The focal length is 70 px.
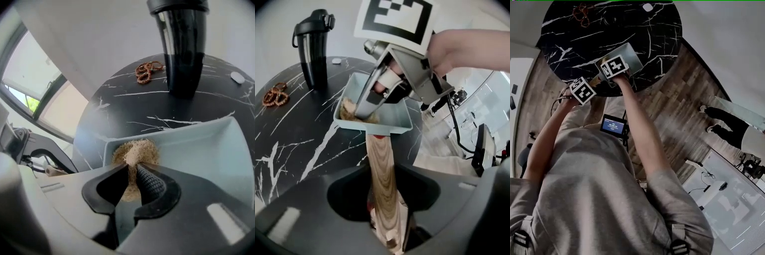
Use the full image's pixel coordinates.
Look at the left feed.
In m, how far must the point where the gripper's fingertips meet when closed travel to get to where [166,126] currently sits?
0.089

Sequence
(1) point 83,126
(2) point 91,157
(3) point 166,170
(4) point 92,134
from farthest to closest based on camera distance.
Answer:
(1) point 83,126 > (4) point 92,134 > (2) point 91,157 > (3) point 166,170

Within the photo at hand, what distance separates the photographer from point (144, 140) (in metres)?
0.116

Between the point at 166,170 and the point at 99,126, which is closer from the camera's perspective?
the point at 166,170

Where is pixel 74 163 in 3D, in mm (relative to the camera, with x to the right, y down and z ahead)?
(-150, 100, 179)

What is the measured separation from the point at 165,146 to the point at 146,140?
0.032m

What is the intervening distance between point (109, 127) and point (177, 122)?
0.482ft

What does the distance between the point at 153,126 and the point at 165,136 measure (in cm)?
3.5

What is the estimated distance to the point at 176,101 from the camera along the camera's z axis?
13.8 cm

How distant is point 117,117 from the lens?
0.610 feet

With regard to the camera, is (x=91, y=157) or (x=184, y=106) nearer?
(x=184, y=106)

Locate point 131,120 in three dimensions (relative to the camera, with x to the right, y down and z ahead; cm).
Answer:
(0.9, -1.6, 16.3)

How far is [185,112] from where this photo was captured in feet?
0.389

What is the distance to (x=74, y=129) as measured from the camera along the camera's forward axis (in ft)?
3.706

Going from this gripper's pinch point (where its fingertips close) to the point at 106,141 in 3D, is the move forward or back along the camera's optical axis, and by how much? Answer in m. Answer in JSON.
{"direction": "forward", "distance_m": 0.056}

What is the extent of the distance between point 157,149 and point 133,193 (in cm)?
8.5

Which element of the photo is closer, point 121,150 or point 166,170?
point 166,170

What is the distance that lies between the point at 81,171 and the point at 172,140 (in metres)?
0.211

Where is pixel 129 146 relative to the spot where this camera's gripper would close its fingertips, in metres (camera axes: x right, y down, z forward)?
(0.004, -0.021, 0.012)

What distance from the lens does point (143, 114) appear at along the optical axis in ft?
0.516

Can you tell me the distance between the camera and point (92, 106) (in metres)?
0.272

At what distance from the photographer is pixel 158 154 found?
10.6cm

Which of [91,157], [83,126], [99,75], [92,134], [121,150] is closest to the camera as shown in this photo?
[121,150]

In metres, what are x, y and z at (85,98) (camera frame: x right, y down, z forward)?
(-0.368, -0.254, 0.596)

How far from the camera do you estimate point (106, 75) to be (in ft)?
1.712

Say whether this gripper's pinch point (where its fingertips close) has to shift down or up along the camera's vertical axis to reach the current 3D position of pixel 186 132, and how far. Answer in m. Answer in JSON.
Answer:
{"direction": "up", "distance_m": 0.043}
